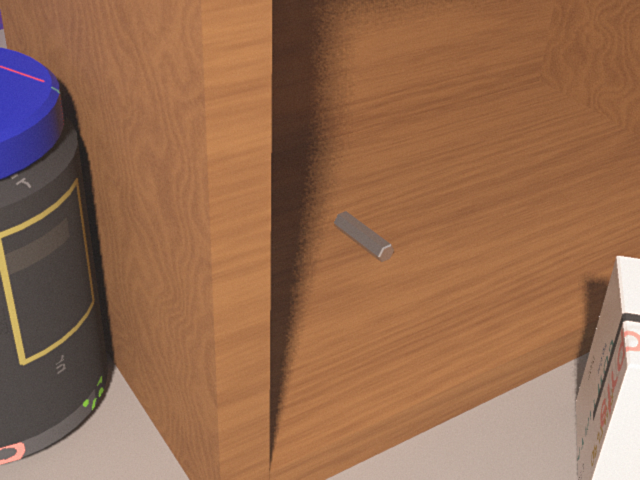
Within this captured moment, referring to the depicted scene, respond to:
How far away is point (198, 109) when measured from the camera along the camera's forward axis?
0.694 ft

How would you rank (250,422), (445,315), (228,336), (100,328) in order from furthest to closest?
(445,315) > (100,328) > (250,422) > (228,336)

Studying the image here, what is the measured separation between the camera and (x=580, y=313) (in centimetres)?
36.8

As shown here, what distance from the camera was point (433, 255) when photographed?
0.398 meters

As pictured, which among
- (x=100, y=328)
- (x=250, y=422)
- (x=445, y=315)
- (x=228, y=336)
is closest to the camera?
(x=228, y=336)

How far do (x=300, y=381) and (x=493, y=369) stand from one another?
73mm

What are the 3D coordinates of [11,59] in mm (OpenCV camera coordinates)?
(-100, -59, 293)

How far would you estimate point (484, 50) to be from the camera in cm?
51.1

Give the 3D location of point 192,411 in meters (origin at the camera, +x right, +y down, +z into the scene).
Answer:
(-0.041, 0.054, 0.287)

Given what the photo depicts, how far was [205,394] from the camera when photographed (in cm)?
27.0

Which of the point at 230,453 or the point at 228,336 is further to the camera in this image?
the point at 230,453

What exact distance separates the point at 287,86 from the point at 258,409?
0.705 ft

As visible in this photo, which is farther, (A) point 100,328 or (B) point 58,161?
(A) point 100,328

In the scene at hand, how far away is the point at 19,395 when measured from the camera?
0.296 metres

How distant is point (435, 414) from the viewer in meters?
0.334

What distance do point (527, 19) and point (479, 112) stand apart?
6.1 cm

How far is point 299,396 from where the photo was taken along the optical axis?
1.063 feet

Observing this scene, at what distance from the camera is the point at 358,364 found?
33.9cm

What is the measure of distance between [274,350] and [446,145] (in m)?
0.185

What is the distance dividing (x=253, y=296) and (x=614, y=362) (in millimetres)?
120

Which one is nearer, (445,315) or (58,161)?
(58,161)

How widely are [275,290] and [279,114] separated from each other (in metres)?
0.116

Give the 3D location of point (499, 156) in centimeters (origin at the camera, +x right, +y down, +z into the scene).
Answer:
(9.4, -4.4, 47.2)
